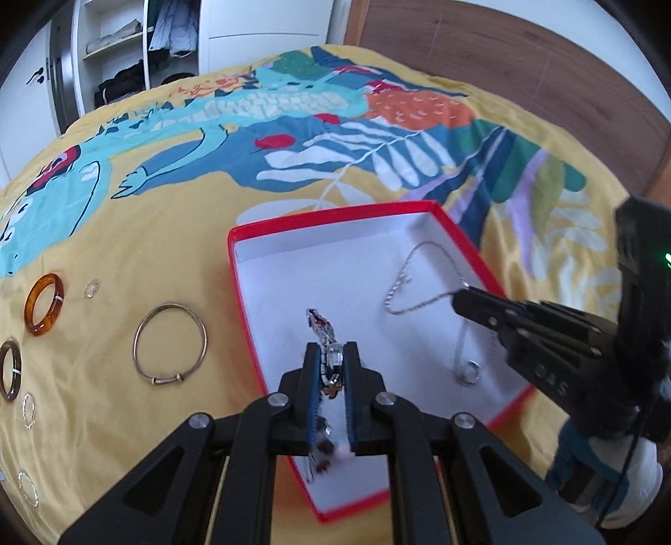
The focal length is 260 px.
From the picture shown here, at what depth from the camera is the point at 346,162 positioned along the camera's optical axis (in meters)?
0.321

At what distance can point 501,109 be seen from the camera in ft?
1.254

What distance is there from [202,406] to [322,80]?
0.810 metres

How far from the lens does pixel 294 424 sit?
69 mm

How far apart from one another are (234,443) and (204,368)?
5.04 inches

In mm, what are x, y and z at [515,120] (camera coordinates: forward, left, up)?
(352, -384, 338)

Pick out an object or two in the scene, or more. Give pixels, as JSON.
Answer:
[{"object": "link bracelet", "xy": [320, 329]}]

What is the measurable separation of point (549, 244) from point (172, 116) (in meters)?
0.767

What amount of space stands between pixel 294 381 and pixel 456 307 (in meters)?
0.127

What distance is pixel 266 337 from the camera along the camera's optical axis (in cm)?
18.0

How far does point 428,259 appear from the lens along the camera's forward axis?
24.8 cm

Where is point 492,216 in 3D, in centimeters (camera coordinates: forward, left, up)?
(27.9, -20.8, 8.5)

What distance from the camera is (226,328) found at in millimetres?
180

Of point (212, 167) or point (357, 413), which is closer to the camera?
point (357, 413)

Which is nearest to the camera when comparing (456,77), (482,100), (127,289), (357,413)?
(357,413)

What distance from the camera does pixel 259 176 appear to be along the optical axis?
28.4 centimetres

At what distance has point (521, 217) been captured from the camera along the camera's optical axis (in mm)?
299

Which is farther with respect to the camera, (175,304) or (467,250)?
(467,250)
